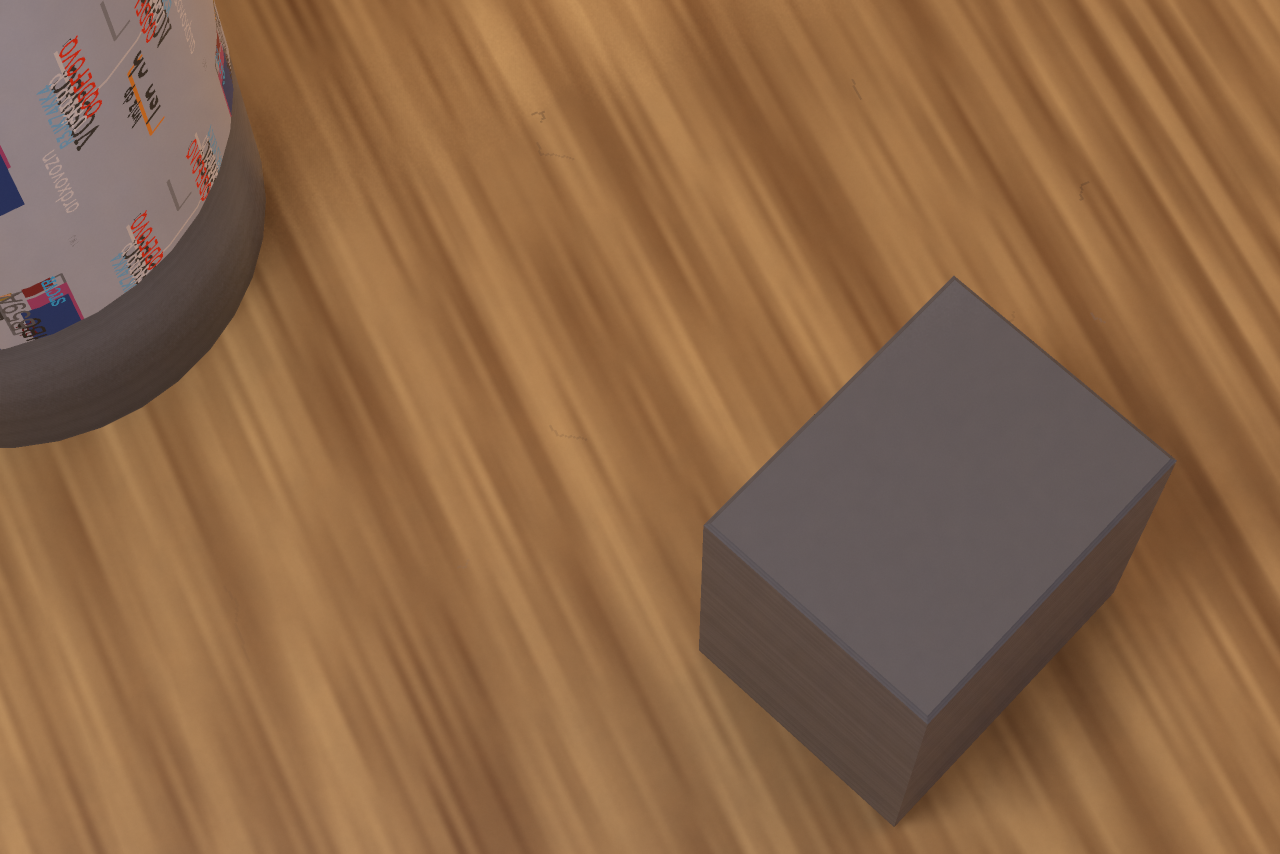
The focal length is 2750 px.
The front-to-back separation from the spot at (107, 21) back to the spot at (341, 819) is 7 cm.
From the viewpoint of this photo, the spot at (162, 557) is 46 cm away.
Checking the spot at (1040, 341) against the block at (924, 547), the farther from the camera turns out to be the spot at (1040, 341).
Of the spot at (618, 498) and the spot at (989, 562), the more distant from the viewpoint is the spot at (618, 498).
A string stretched from the spot at (162, 557) to the block at (924, 547) would measure 14 cm.
The spot at (492, 774) is at a depth of 45 cm.
